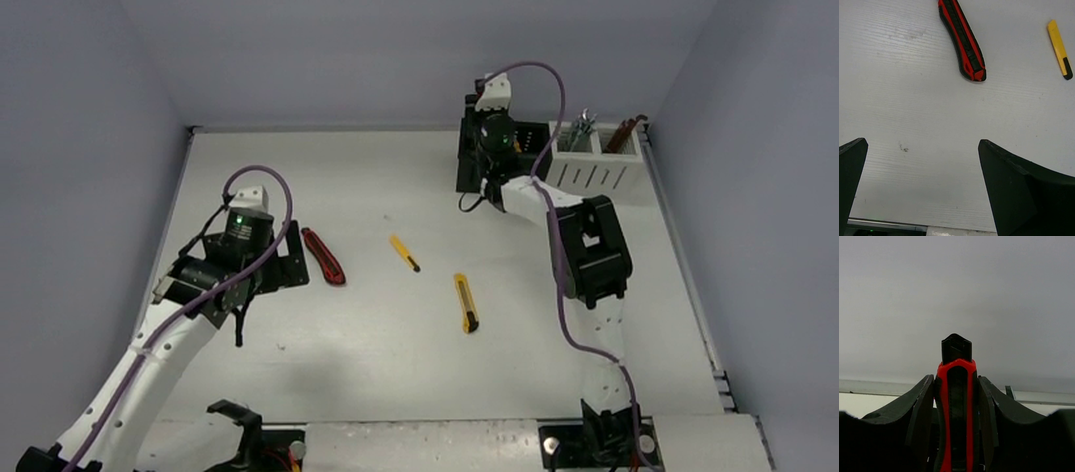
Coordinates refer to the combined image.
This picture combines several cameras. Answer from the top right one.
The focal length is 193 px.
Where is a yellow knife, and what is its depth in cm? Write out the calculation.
Position in the image: (1059, 49)
Opposite edges: (1050, 21), (1069, 79)
Size in pixels = √((1069 − 1050)² + (79 − 21)²) = 61 px
Real size ≈ 10.1 cm
Distance = focal length × real size ÷ size in pixels = 193 × 10.1 ÷ 61 = 32.0 cm
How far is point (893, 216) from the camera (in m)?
0.344
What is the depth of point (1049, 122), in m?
0.336
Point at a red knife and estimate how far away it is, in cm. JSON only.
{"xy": [963, 40], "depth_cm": 29.7}
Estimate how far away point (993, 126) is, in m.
0.332
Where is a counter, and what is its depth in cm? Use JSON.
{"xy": [897, 98], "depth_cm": 31.6}
